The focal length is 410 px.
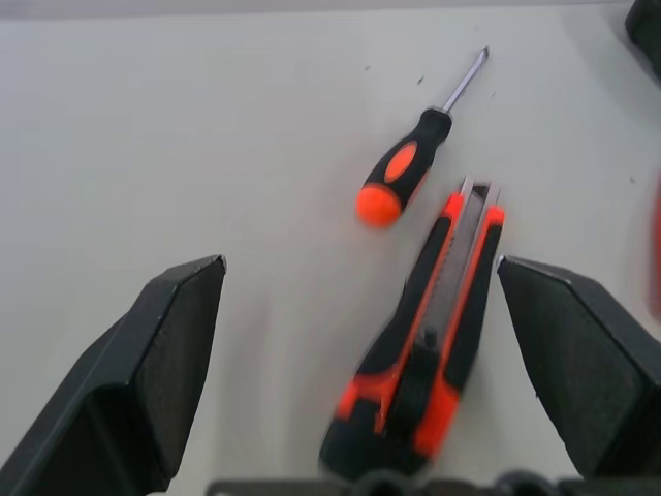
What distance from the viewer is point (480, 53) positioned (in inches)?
10.30

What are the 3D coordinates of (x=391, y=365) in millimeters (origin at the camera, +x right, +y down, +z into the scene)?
(22, 41, 144)

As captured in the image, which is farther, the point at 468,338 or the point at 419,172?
the point at 419,172

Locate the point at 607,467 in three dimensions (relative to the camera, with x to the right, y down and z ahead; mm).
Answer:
(44, 34, 64)

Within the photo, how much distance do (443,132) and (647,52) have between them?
0.171m

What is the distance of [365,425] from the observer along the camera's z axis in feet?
0.438

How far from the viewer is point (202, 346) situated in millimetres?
86

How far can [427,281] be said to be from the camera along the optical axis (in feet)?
0.540

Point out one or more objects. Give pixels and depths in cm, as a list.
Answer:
- utility knife [423,342]: 14.8 cm
- screwdriver [405,171]: 18.6 cm

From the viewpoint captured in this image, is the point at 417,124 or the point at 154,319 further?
the point at 417,124

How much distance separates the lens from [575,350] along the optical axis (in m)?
0.072

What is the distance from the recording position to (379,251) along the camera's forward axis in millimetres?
183

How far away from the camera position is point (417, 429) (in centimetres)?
13.4

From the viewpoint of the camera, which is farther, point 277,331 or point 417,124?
point 417,124

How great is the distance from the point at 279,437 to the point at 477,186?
0.146 metres

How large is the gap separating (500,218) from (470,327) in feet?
0.187

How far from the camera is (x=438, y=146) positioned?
0.217 metres

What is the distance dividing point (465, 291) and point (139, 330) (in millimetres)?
129
